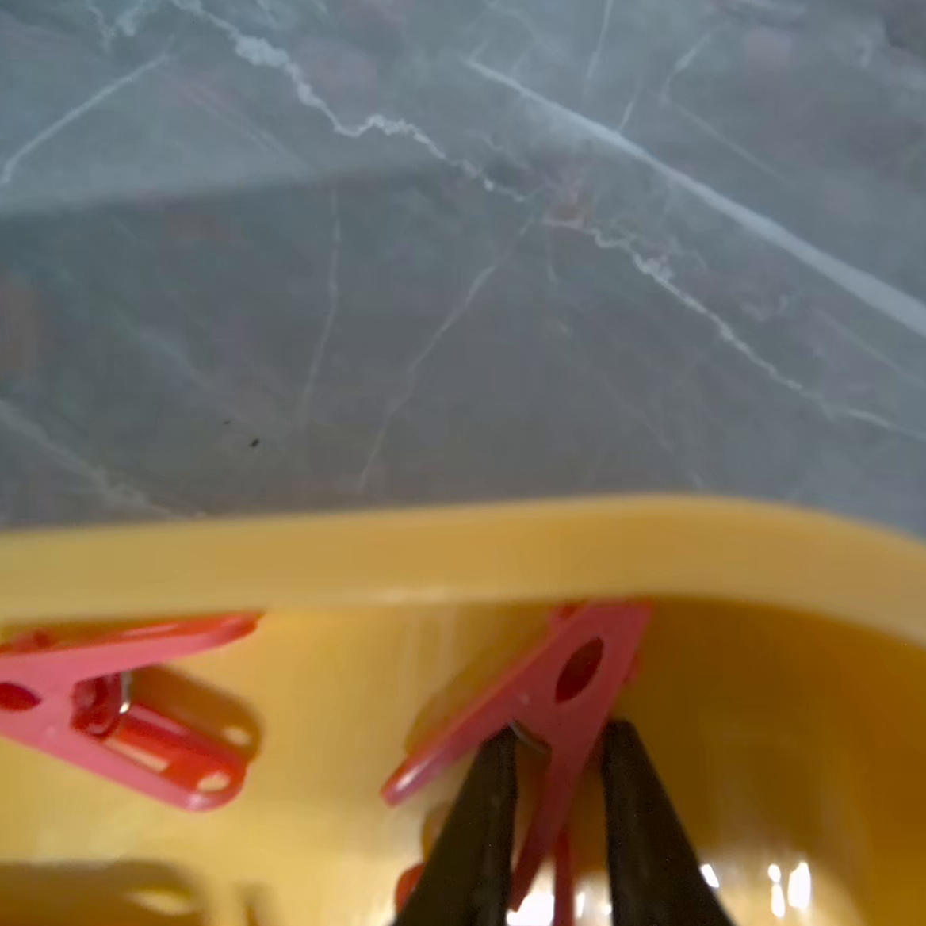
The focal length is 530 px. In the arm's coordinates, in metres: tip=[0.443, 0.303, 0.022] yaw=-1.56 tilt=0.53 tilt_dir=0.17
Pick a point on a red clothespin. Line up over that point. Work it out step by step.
Red clothespin: pixel (41, 691)
Going straight down, the gripper lands at: (544, 754)
Error right in the picture: about -0.090 m
Error up in the picture: about 0.010 m
Picture right, in the arm's axes = (cos(yaw), sin(yaw)) = (cos(-1.56), sin(-1.56)) = (0.011, -1.000)
Picture up, in the arm's axes = (-sin(yaw), cos(yaw)) = (1.000, 0.011)
Move = error right * picture right + error up * picture up = -0.090 * (0.011, -1.000) + 0.010 * (1.000, 0.011) = (0.009, 0.090) m
New position = tip + move = (0.443, 0.303) + (0.009, 0.090) = (0.452, 0.393) m
Length of the move = sqrt(0.009^2 + 0.090^2) = 0.090 m
Lined up already (within 0.02 m)? 0.090 >= 0.02, so no
